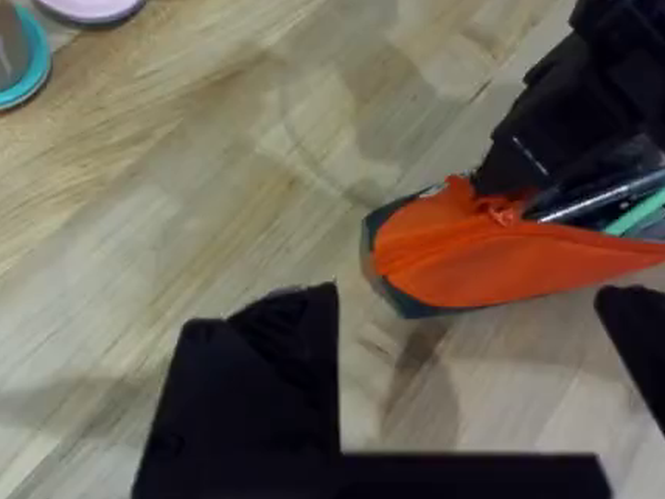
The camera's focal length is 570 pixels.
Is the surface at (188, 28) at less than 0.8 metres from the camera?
Yes
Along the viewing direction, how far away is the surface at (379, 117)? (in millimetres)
It's 420 millimetres away.
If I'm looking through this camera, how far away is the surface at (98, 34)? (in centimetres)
Depth: 38.7 centimetres.
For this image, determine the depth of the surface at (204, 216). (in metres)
Approximately 0.366 metres.
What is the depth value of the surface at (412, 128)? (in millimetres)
424 millimetres or so.
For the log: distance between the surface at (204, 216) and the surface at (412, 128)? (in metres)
Roughly 0.169 metres.
